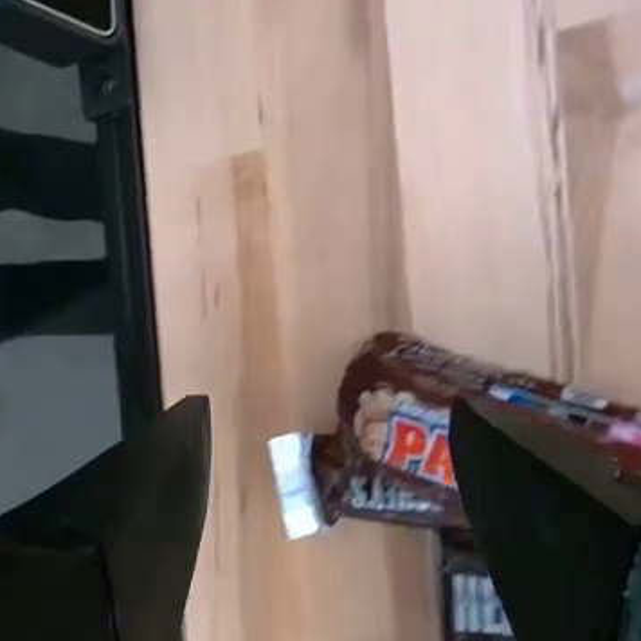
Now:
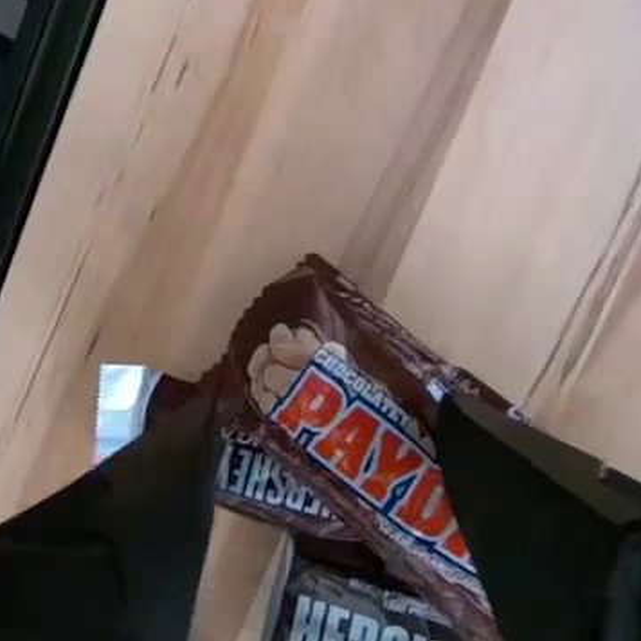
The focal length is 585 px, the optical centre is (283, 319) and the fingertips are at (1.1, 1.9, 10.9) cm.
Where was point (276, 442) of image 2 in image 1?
[396, 476]
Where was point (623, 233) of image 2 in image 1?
[556, 262]
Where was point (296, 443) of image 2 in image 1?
[408, 473]
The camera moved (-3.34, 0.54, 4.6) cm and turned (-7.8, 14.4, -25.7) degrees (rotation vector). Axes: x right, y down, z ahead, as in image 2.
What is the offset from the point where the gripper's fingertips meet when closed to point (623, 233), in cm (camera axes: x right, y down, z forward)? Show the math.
In image 1: (556, 262)
Lens distortion: small
With the camera's turn undone = (556, 262) rotated by (7.8, -14.4, 25.7) degrees = (413, 276)
Parallax in x = 413 - 623 = -210 px
Pixels from centre = 413 - 283 = 130 px
Depth = (focal length * move right - pixels from centre * move ahead) / parallax = (585 * (-3.34) - 130 * 4.6) / (-210) = (-1953.9 - 598) / (-210) = -2551.9 / (-210) = 12.2 cm
Right of the camera = (x - centre x) * depth / focal length = (623 - 283) * 12.2 / 585 = 7.1 cm
Down from the camera = (y - centre y) * depth / focal length = (233 - 319) * 12.2 / 585 = -1.8 cm
Offset = (right, down, depth) - fingertips = (7.1, -1.8, 12.2) - (1.1, 1.9, 10.9) = (6.0, -3.7, 1.3) cm
Is that point where the fingertips would close? no
